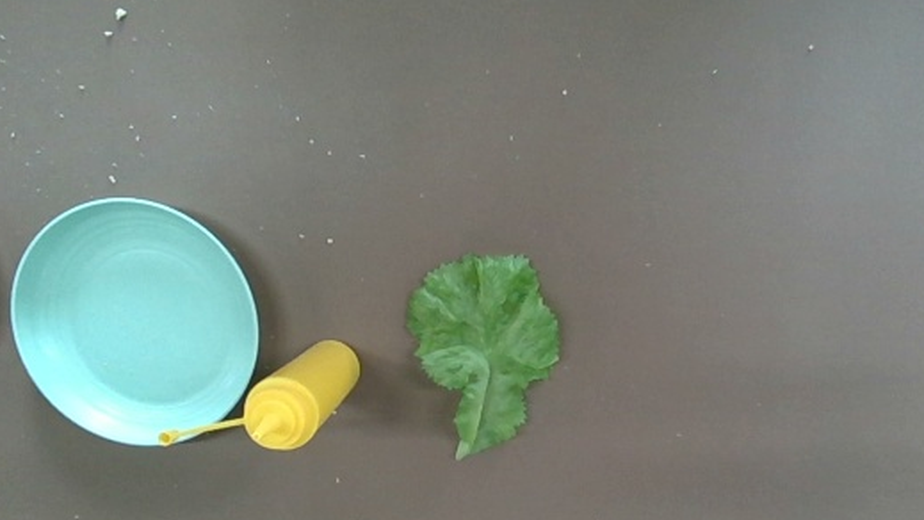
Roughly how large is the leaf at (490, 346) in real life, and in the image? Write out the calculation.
Actual size ≈ 14.3 cm
Edges: (458, 262), (521, 427)
Size in the image = √((521 − 458)² + (427 − 262)²) = 177 px
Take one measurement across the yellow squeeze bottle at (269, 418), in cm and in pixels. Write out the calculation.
Actual size ≈ 4.3 cm
Edges: (252, 389), (287, 449)
Size in the image = √((287 − 252)² + (449 − 389)²) = 69 px
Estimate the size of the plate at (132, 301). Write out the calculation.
Actual size ≈ 18.8 cm
Edges: (86, 203), (178, 427)
Size in the image = √((178 − 86)² + (427 − 203)²) = 242 px
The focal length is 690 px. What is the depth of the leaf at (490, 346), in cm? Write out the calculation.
Distance from the camera = focal length × actual size / size in the image = 690 × 14.3 / 177 = 55.7 cm
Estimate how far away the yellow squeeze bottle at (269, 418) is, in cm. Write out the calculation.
Distance from the camera = focal length × actual size / size in the image = 690 × 4.3 / 69 = 43.0 cm
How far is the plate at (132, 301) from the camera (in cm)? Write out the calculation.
Distance from the camera = focal length × actual size / size in the image = 690 × 18.8 / 242 = 53.6 cm
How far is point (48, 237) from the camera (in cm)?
52.7
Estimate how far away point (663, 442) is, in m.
0.57
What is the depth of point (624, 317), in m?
0.55
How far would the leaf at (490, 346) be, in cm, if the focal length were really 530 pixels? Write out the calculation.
Distance from the camera = focal length × actual size / size in the image = 530 × 14.3 / 177 = 42.8 cm
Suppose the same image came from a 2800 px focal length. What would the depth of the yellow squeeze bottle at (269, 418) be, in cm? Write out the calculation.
Distance from the camera = focal length × actual size / size in the image = 2800 × 4.3 / 69 = 174.5 cm
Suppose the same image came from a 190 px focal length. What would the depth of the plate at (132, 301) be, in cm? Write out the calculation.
Distance from the camera = focal length × actual size / size in the image = 190 × 18.8 / 242 = 14.8 cm
